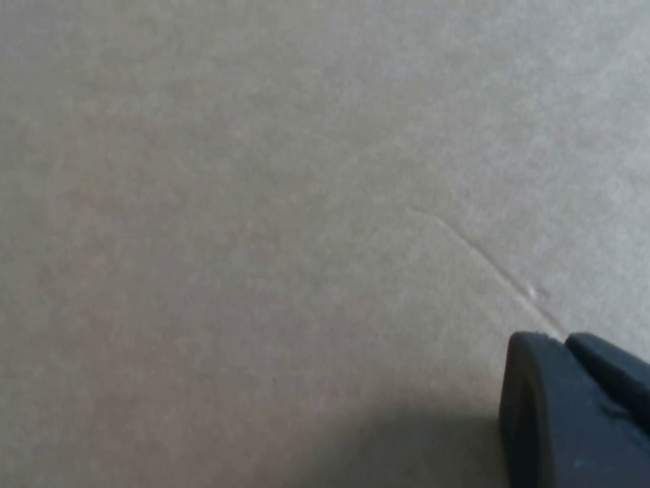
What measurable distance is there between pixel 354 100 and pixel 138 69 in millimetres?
55

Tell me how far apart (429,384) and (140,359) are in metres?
0.06

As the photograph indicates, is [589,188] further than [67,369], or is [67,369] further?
[589,188]

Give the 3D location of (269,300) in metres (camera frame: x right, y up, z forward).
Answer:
(-0.010, -0.010, 0.130)

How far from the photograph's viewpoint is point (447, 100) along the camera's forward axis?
0.16m

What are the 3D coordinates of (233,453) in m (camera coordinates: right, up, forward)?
(-0.016, -0.037, 0.114)

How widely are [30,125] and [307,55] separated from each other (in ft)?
0.23

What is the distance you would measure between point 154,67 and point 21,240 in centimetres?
5.6

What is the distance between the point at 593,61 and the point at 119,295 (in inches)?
5.56

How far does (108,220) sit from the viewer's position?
0.443ft

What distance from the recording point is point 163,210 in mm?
138

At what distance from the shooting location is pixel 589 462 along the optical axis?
0.246 ft

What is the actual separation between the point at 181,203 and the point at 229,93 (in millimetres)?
35

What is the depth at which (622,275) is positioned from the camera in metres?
0.14

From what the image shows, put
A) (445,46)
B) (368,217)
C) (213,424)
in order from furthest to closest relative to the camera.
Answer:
(445,46)
(368,217)
(213,424)

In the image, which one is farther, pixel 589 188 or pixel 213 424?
pixel 589 188

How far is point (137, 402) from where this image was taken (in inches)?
4.61

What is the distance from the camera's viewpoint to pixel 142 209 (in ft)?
0.45

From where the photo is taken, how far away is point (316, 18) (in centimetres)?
17.1

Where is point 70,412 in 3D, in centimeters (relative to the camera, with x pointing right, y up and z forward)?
(-4.6, -3.0, 11.5)

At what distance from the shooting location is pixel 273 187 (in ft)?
0.47

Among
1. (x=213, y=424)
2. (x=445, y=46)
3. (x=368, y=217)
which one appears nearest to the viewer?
(x=213, y=424)
